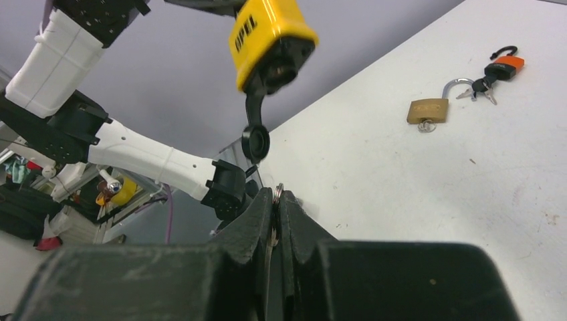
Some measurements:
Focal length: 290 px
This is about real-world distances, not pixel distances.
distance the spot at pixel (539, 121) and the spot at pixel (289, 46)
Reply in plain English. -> 50.1 centimetres or so.
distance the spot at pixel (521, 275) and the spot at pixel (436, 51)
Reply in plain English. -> 50.3 centimetres or so.
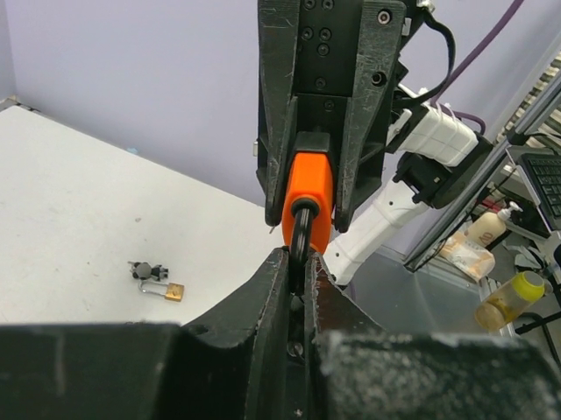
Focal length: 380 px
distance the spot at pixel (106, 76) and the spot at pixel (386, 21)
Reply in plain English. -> 82.4 centimetres or so.
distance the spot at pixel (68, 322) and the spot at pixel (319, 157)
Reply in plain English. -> 57.2 centimetres or so.
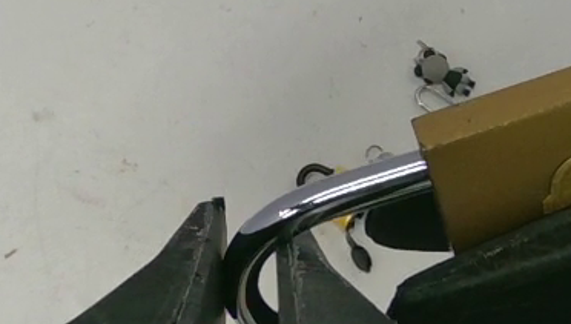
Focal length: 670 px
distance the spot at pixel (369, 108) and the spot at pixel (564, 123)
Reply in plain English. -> 53.3 centimetres or so.
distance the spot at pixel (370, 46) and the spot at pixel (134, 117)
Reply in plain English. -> 23.9 centimetres or so.
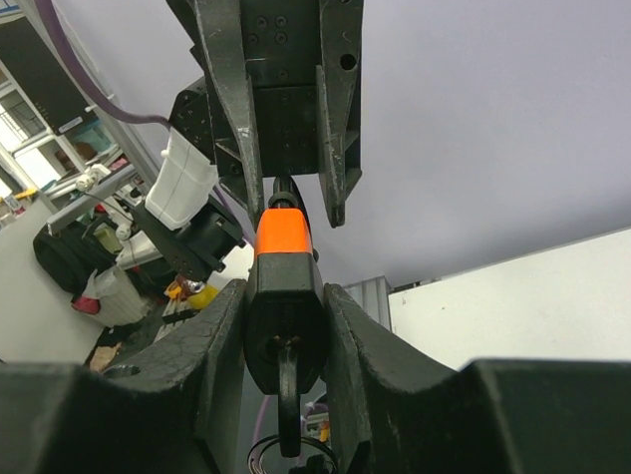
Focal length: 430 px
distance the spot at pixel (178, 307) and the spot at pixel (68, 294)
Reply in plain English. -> 186.0 centimetres or so.
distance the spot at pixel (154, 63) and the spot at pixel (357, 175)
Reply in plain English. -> 53.7 centimetres or so.
